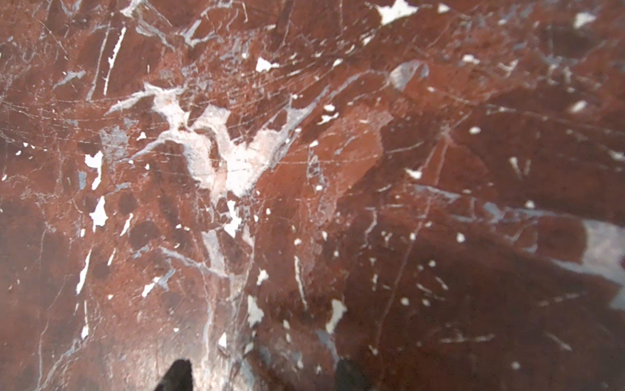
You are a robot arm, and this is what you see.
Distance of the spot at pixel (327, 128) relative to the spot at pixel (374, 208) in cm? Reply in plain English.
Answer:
My estimate is 3.1 cm.
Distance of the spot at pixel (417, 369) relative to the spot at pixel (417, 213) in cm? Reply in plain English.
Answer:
My estimate is 4.3 cm.
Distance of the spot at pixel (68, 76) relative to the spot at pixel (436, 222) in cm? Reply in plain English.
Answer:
My estimate is 18.0 cm.
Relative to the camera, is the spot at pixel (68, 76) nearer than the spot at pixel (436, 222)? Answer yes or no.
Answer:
no
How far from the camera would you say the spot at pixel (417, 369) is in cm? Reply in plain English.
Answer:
The camera is 10.3 cm from the spot at pixel (417, 369).
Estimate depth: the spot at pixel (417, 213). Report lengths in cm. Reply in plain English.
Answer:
10.9 cm or so.
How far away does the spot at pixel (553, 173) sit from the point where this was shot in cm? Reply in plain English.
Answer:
Its depth is about 10.5 cm.
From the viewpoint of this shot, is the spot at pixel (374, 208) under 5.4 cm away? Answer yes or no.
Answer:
no
